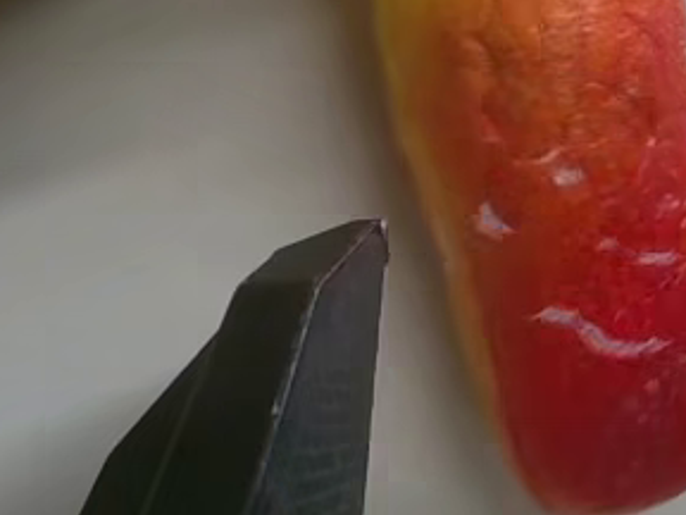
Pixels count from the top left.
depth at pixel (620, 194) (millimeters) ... 116
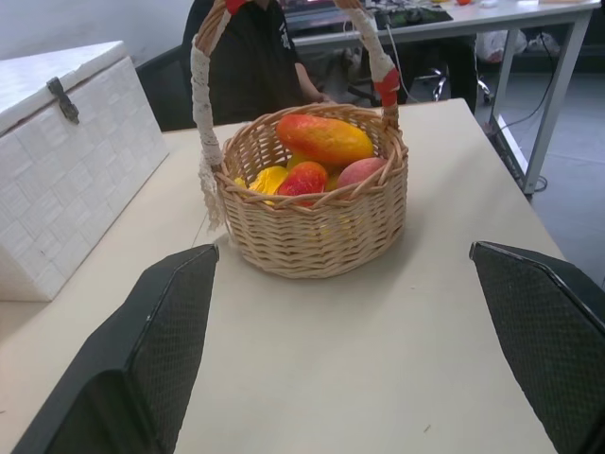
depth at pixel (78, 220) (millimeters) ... 454
